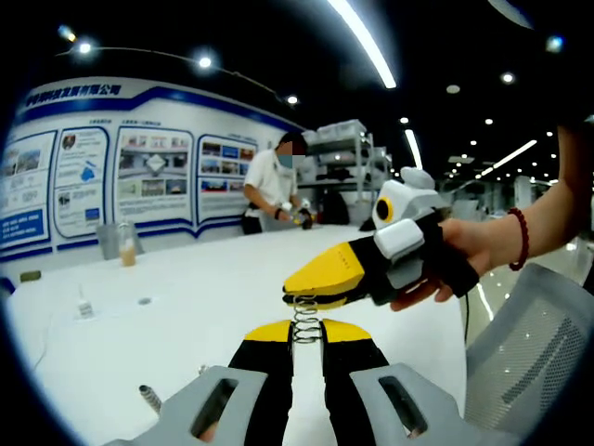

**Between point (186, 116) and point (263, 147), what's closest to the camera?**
point (186, 116)

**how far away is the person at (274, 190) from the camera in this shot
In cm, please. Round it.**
approximately 153 cm

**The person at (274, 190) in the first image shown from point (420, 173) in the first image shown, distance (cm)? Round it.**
approximately 141 cm

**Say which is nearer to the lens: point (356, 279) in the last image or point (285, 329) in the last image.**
point (285, 329) in the last image

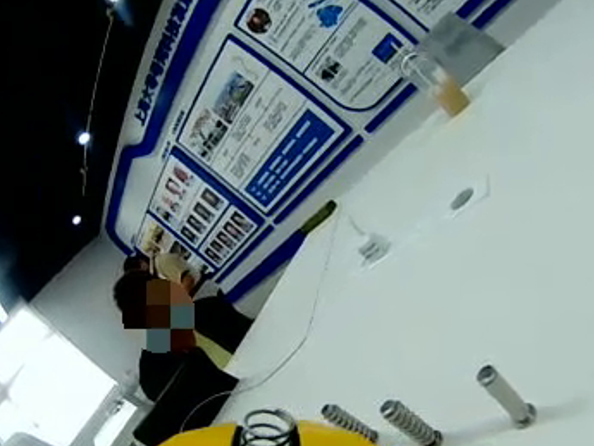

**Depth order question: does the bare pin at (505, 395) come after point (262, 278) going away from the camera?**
nope

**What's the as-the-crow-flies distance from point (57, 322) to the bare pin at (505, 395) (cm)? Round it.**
approximately 510 cm

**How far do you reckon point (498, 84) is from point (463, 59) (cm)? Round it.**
approximately 100 cm

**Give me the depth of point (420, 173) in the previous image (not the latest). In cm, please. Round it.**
approximately 18 cm

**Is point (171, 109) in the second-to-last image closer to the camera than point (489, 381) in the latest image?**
nope

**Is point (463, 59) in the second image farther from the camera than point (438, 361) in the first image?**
yep

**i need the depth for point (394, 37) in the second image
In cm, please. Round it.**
approximately 187 cm

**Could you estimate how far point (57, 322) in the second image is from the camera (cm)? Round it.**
approximately 389 cm

